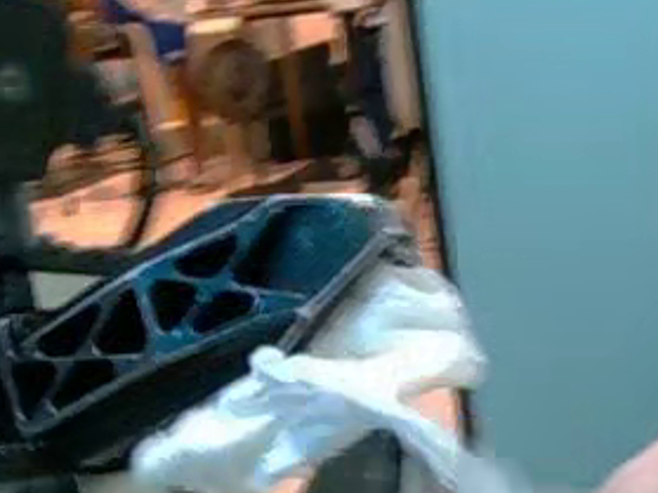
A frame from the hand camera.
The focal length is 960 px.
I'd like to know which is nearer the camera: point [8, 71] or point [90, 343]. point [90, 343]
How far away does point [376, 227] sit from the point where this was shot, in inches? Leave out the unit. 5.8
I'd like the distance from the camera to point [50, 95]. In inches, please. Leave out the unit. 8.7
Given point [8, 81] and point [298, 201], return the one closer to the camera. point [298, 201]
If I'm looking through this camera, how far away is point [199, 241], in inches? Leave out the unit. 6.5
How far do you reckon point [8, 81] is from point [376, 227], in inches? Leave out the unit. 4.1
